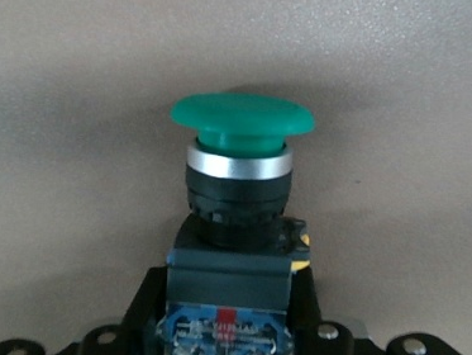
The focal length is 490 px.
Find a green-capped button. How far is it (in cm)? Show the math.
Location: (239, 124)
Endpoints: (181, 124), (314, 124)
Span in pixels = 314 - 181 = 133 px
Physical span: about 3.6 cm
Depth = focal length * physical span / span in pixels = 490 * 3.6 / 133 = 13.3 cm
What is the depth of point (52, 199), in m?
0.154
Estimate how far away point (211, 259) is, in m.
0.129
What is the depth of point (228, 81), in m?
0.148
